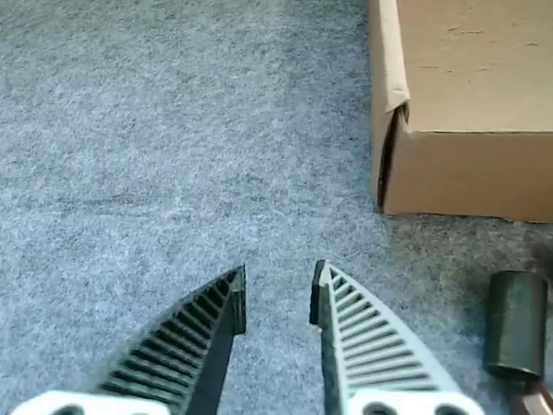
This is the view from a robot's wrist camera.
**Question:** Measure how far the sleeve at (517,323) and the point at (107,68) are from each other. (in cm)
**Answer:** Approximately 21.8 centimetres

**Question:** The sleeve at (517,323): more than 7 centimetres from the lens or not?
**Answer:** Yes

**Question:** the depth at the point at (71,124)? (in cm)
**Answer:** Approximately 21.1 centimetres

**Question:** Quick one: depth of the point at (436,172)? (in cm)
**Answer:** Approximately 14.4 centimetres

**Question:** Next, the distance between the point at (71,124) and the point at (323,241). (in cm)
**Answer:** Approximately 13.8 centimetres

